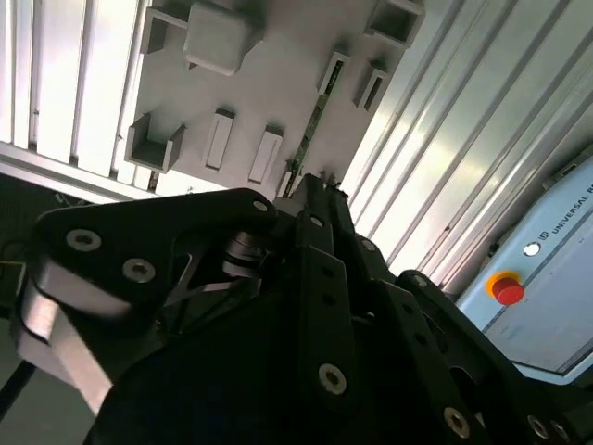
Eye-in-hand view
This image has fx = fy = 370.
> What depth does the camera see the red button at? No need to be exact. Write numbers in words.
Thirty-eight centimetres
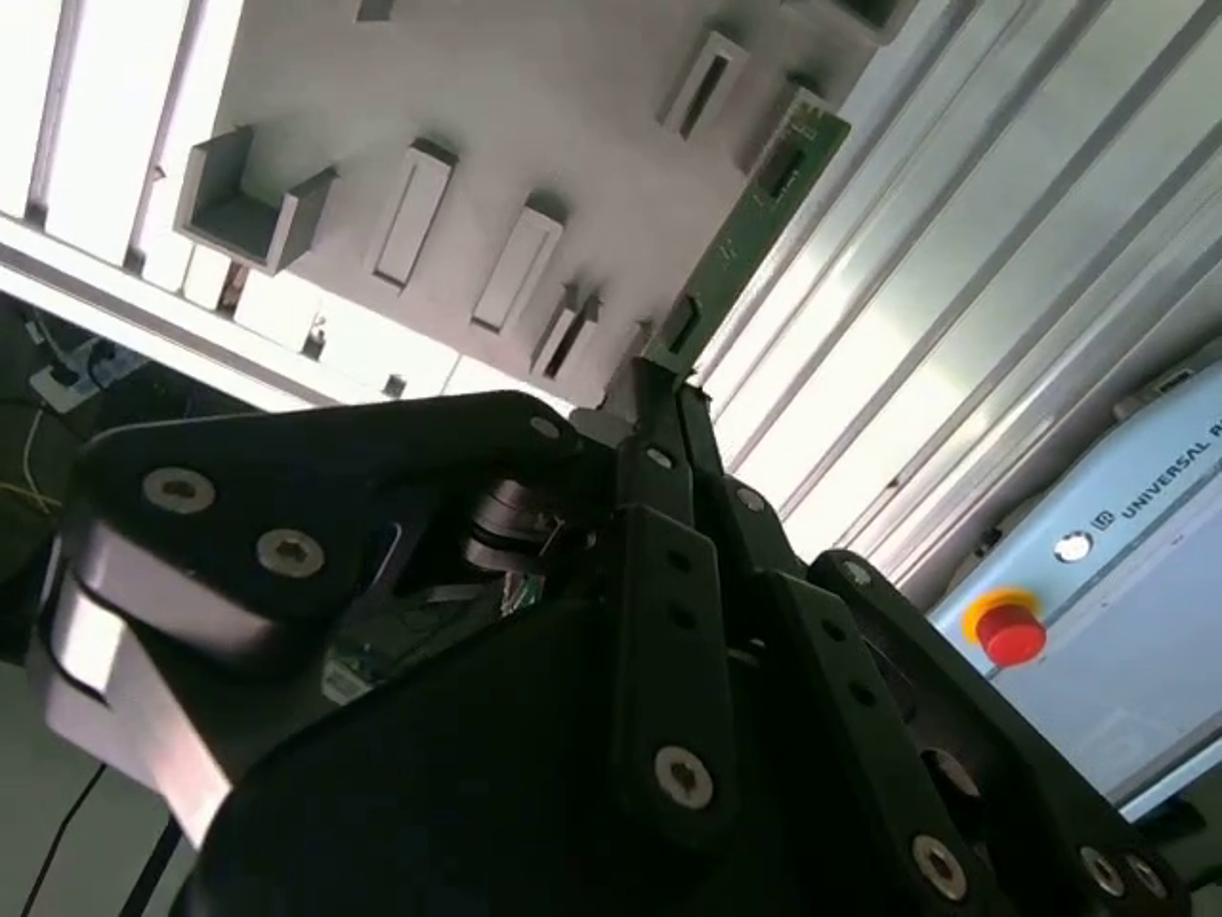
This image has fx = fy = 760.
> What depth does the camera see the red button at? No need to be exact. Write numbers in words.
Thirty-six centimetres
